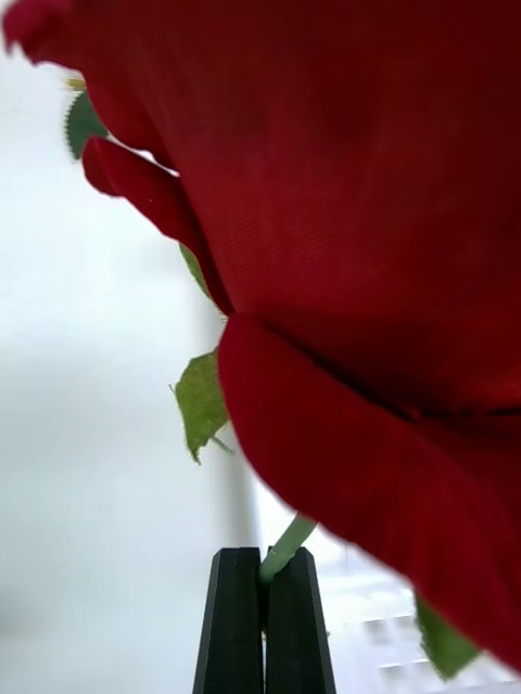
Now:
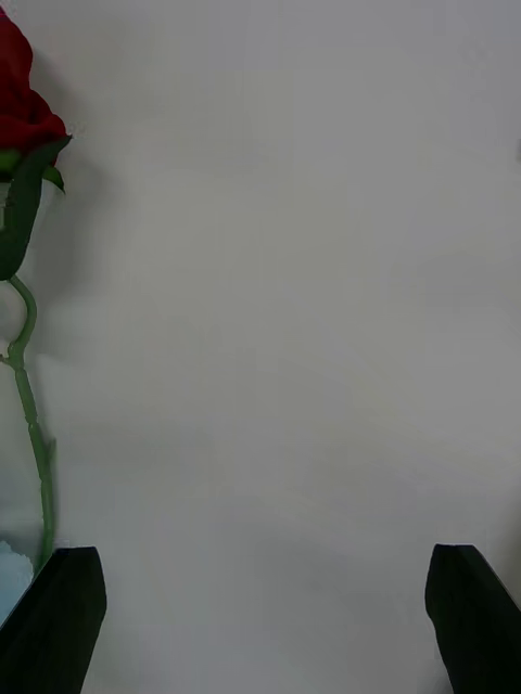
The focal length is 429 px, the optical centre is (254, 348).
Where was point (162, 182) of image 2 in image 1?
out of view
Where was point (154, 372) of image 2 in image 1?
out of view
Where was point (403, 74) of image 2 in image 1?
out of view
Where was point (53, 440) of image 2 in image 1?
out of view
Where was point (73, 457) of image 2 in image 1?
out of view
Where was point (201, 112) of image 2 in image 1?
out of view
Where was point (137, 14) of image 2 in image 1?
out of view
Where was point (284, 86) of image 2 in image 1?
out of view
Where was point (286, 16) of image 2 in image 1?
out of view
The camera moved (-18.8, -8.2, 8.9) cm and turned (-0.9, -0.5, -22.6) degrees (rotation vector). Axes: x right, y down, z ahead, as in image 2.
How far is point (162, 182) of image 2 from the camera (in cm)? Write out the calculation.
Match in image 1: out of view, so can't triangulate
Depth by eye: about 20.1 cm
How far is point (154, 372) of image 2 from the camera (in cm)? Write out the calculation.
Match in image 1: out of view, so can't triangulate
Depth by eye: about 21.9 cm
